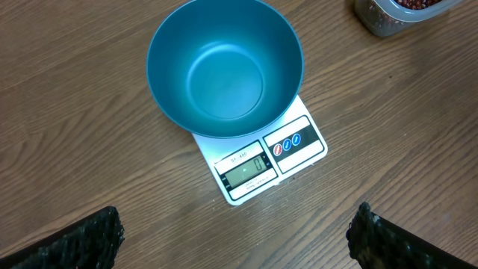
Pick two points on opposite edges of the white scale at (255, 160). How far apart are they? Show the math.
Real size ≈ 15.2 cm
Opposite edges: (211, 171), (313, 120)
Size in the image = √((313 − 211)² + (171 − 120)²) = 114 px
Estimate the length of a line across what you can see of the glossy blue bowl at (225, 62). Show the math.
Real size ≈ 16.7 cm
Opposite edges: (146, 69), (303, 69)
Size in the image = 303 − 146 = 157 px
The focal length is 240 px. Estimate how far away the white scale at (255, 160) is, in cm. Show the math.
Distance from the camera = focal length × real size ÷ size in the image = 240 × 15.2 ÷ 114 = 32.0 cm
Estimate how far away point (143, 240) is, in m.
0.314
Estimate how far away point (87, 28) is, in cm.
38.1
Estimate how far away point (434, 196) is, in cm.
32.8
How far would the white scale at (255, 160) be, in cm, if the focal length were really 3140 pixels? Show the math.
Distance from the camera = focal length × real size ÷ size in the image = 3140 × 15.2 ÷ 114 = 418.7 cm
